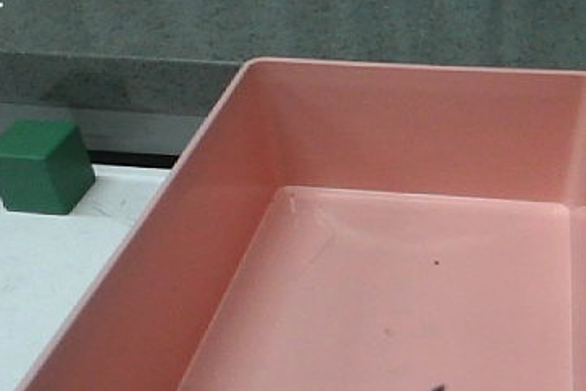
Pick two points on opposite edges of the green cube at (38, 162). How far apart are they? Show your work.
True span ≈ 7.4 cm
Edges: (22, 121), (59, 214)
Span in pixels = √((59 − 22)² + (214 − 121)²) = 100 px
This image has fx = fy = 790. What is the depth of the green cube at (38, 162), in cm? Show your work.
Distance = focal length × true span / span in pixels = 790 × 7.4 / 100 = 58.5 cm
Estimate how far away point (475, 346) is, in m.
0.471
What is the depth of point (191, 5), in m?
0.637
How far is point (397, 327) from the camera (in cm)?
48.4
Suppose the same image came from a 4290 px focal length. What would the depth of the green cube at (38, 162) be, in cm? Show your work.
Distance = focal length × true span / span in pixels = 4290 × 7.4 / 100 = 317.5 cm
